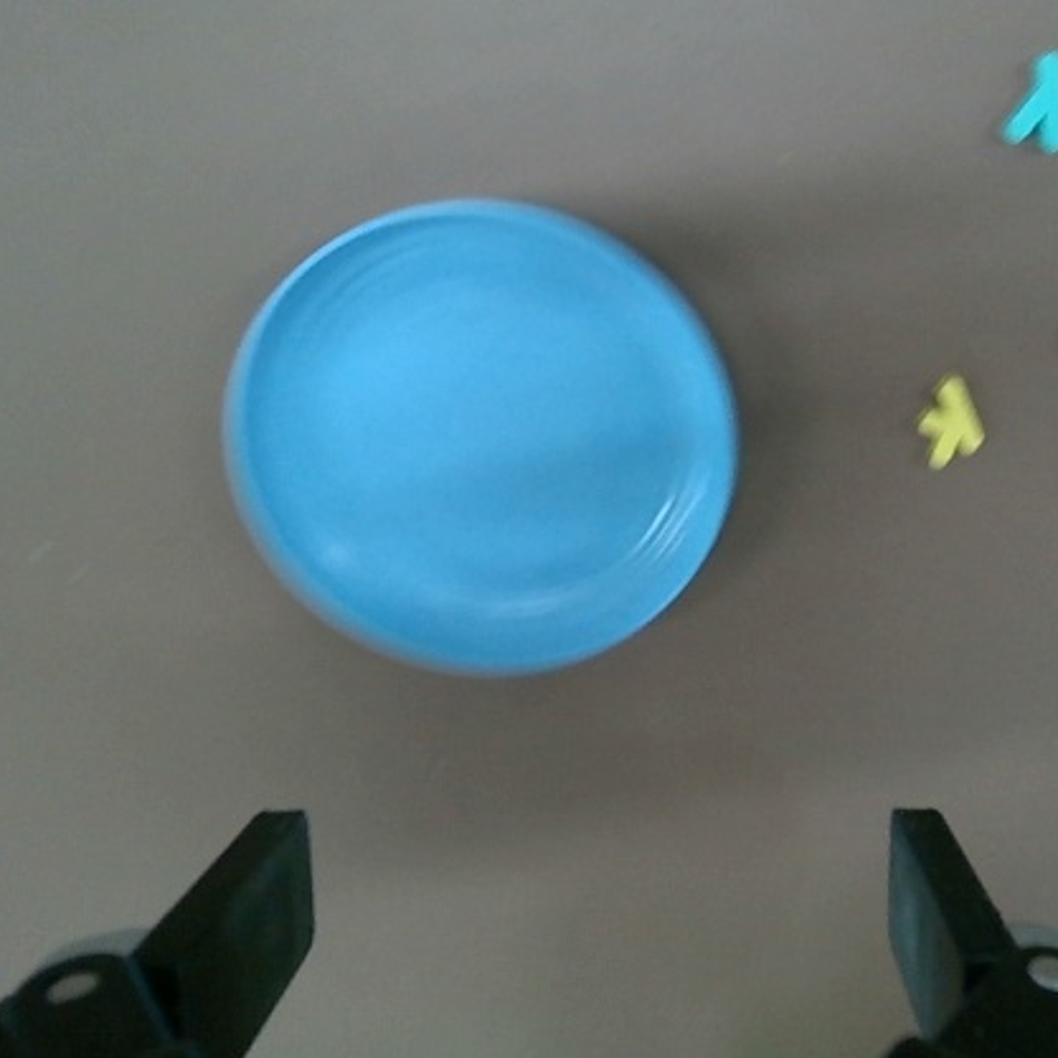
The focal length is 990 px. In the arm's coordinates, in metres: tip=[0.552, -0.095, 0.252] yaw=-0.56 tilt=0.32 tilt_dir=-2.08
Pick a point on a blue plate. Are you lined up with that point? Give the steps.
Blue plate: pixel (480, 422)
Where the gripper would land: (625, 369)
Error right in the picture ≈ -0.061 m
Error up in the picture ≈ -0.022 m
Picture right, in the arm's axes = (cos(yaw), sin(yaw)) = (cos(-0.56), sin(-0.56)) = (0.847, -0.531)
Picture up, in the arm's axes = (-sin(yaw), cos(yaw)) = (0.531, 0.847)
Move = error right × picture right + error up × picture up = -0.061 × (0.847, -0.531) + (-0.022) × (0.531, 0.847) = (-0.063, 0.014) m
Goal = tip + move = (0.552, -0.095) + (-0.063, 0.014) = (0.489, -0.081) m
Length of the move = √((-0.063)² + 0.014²) = 0.065 m
Lined up (within 0.02 m)? 0.065 ≥ 0.02, so no
